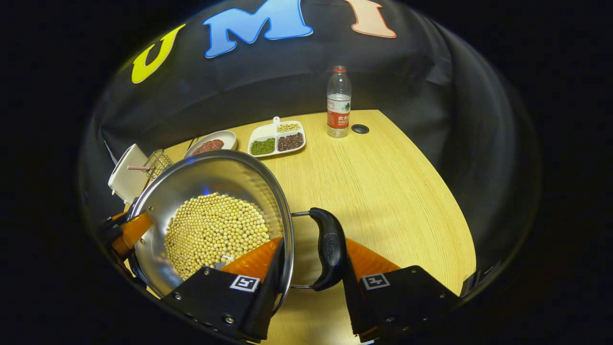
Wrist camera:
| estimated depth of the pot at [210, 182] | 20 cm |
| farther of the spot at pixel [245, 113] and the wooden table at [378, 191] | the spot at pixel [245, 113] |
| lens-to-spot at pixel [406, 181] distance | 28 cm |
| depth to the spot at pixel [419, 105] | 45 cm |
| far object the spot at pixel [285, 177] vs the spot at pixel [278, 112] | the spot at pixel [278, 112] |
| depth at the spot at pixel [314, 276] | 19 cm |
| true distance the spot at pixel [392, 137] to the pot at [210, 182] | 46 cm |
| depth of the spot at pixel [392, 137] | 39 cm |
